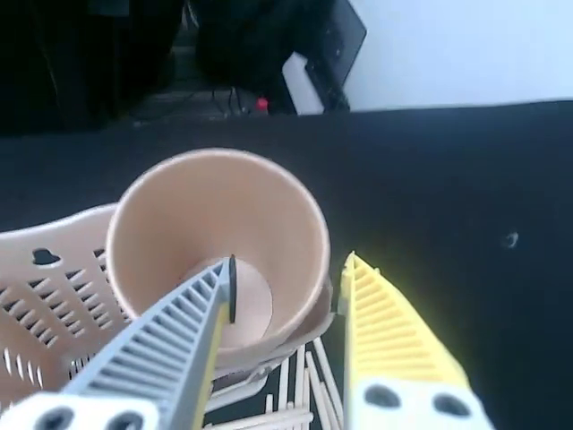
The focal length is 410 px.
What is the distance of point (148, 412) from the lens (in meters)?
0.070

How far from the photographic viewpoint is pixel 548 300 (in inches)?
15.08

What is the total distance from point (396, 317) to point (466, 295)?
12.23 inches

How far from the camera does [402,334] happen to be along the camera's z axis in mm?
96

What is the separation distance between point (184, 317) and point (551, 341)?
15.03 inches

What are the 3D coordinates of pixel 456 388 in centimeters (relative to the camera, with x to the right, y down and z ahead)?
(3.4, 3.4, 7.7)

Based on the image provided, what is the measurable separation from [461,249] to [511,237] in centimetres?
6.4

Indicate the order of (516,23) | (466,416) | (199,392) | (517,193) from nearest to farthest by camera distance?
(466,416) < (199,392) < (517,193) < (516,23)

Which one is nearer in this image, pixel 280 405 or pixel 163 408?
pixel 163 408

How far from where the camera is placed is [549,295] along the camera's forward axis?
1.268 feet

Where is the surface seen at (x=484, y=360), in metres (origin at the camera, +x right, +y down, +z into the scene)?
(0.174, 0.125, 0.341)

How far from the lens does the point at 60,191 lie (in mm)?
378

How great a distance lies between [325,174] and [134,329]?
13.89 inches

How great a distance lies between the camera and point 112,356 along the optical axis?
0.087 m

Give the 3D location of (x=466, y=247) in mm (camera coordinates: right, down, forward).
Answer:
(188, 37, 403)

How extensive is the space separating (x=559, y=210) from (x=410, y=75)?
0.455m

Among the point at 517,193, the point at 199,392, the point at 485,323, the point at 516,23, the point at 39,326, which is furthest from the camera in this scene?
the point at 516,23

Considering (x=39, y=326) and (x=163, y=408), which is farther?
(x=39, y=326)

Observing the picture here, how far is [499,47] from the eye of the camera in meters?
0.641

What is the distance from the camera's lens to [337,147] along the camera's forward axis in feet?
1.508

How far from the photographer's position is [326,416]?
0.294 metres

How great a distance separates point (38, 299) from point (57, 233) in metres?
0.056

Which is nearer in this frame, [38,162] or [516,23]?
[38,162]
